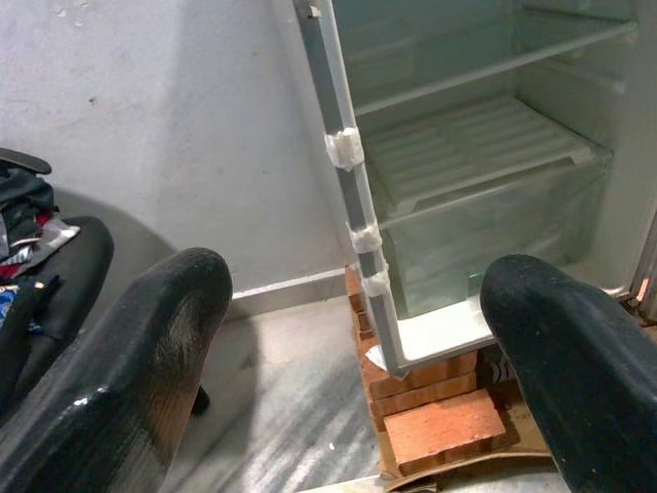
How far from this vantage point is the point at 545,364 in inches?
3.01

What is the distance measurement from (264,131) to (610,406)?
883mm

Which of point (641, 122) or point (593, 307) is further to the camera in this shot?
point (641, 122)

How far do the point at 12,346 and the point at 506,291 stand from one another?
73.0cm

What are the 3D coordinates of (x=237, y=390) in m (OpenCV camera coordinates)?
(-0.228, 0.348, 1.003)

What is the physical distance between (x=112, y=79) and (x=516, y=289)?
0.911 metres

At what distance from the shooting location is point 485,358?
2.584ft

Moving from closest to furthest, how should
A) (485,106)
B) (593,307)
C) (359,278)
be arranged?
1. (593,307)
2. (359,278)
3. (485,106)

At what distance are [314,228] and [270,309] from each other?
11.11 inches

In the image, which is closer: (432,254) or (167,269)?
(167,269)

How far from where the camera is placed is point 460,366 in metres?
0.773

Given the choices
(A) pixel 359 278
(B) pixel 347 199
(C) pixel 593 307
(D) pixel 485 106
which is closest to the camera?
(C) pixel 593 307

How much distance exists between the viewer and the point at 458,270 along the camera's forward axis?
71.4cm

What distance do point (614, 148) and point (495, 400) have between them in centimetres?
50.8

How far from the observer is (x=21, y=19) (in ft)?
2.394

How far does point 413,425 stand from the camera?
779 mm

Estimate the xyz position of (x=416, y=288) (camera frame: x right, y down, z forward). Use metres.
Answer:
(0.144, 0.073, 0.722)

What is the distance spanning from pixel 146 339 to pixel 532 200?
681mm

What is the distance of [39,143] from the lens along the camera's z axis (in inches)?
33.73

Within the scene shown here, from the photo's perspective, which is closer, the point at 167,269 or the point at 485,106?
the point at 167,269

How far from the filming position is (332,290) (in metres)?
1.139

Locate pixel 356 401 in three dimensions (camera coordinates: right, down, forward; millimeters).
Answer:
(53, 342, 922)

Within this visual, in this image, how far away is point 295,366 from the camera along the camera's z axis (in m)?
1.018
